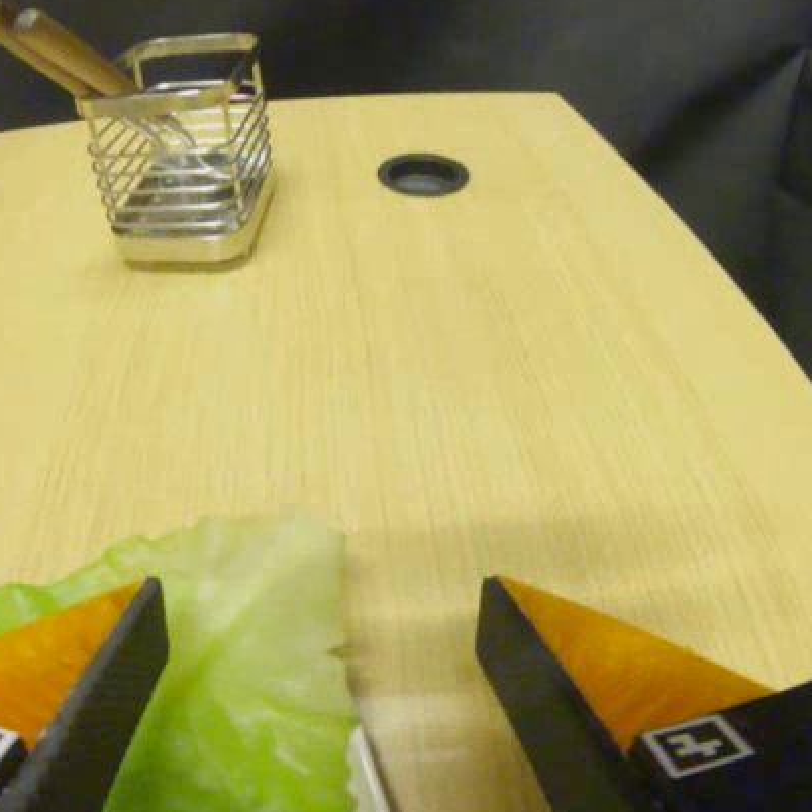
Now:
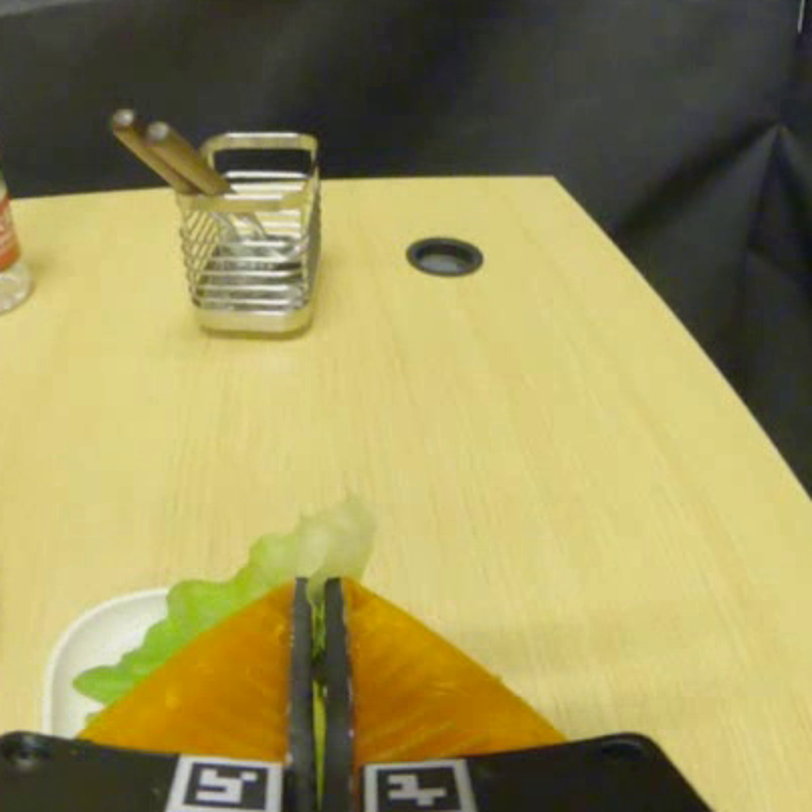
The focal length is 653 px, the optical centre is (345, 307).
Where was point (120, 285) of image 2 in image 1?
[43, 217]
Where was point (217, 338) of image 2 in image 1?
[143, 270]
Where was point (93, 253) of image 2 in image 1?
[30, 188]
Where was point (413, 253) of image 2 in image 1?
[385, 172]
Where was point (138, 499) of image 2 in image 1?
[20, 462]
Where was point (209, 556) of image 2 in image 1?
[92, 527]
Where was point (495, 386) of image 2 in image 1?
[475, 322]
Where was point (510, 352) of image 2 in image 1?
[496, 281]
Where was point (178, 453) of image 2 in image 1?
[74, 406]
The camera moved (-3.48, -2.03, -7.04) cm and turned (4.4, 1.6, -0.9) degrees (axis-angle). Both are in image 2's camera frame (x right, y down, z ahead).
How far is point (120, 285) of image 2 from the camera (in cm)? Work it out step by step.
Match in image 1: (43, 217)
Lens distortion: too large to triangulate
Depth: about 44.8 cm
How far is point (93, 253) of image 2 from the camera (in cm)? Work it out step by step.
Match in image 1: (30, 188)
Lens distortion: too large to triangulate
Depth: about 49.0 cm
